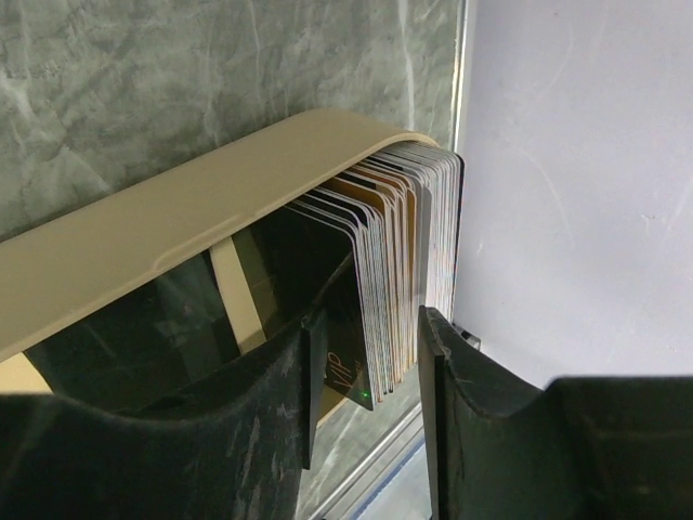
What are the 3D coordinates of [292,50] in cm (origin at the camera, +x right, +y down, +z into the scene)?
(-1.7, -6.7, 15.3)

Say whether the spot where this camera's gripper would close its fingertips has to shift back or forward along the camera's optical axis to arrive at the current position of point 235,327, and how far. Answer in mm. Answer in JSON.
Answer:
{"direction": "forward", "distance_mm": 30}

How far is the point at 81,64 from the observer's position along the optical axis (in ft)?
0.376

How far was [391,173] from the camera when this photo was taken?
13.6 centimetres

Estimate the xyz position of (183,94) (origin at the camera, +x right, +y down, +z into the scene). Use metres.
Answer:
(-0.045, -0.046, 0.135)

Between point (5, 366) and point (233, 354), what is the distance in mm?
73

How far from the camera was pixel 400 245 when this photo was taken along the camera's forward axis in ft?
0.464

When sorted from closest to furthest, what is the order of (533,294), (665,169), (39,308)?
1. (39,308)
2. (665,169)
3. (533,294)

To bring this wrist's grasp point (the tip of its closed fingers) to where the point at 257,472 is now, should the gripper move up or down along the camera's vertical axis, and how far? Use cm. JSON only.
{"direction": "down", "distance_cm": 1.7}

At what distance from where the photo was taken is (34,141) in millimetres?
115

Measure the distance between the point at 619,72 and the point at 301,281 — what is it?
19.4 centimetres

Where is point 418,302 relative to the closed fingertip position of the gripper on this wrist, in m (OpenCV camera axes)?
(0.017, -0.003, 0.014)

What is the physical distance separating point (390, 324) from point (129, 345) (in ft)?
0.267

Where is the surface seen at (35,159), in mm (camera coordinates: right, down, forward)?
(-73, -24, 117)

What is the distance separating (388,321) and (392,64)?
0.345 feet

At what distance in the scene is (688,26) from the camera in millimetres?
193

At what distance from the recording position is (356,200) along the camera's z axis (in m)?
0.130

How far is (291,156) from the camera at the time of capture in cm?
13.1

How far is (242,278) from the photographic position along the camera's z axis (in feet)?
0.562

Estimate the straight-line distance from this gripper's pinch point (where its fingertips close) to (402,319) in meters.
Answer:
0.015

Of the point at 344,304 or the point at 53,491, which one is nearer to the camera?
the point at 53,491

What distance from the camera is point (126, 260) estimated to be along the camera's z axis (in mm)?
102

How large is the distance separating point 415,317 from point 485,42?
186 millimetres

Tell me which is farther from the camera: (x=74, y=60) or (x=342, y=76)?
(x=342, y=76)

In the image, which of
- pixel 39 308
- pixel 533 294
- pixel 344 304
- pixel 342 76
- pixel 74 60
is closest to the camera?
pixel 39 308

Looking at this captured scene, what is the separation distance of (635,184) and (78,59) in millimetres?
257

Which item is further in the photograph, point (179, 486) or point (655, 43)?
point (655, 43)
